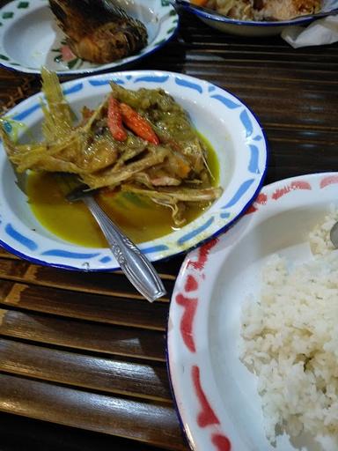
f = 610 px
I want to know how far the spot at (299, 309) is from the camera. Answer in a sentence. Answer: The distance between the lens and the spot at (299, 309) is 482 mm.
The metal spoon near (123, 250) or the red chili pepper near (115, 120), farther from camera? Answer in a sentence. Answer: Of the metal spoon near (123, 250) and the red chili pepper near (115, 120), the one with the larger depth is the red chili pepper.
How far back from the lens is the spot at (286, 123)? Answer in a sentence. Answer: Seen from the camera, the spot at (286, 123) lies at a depth of 644 mm.
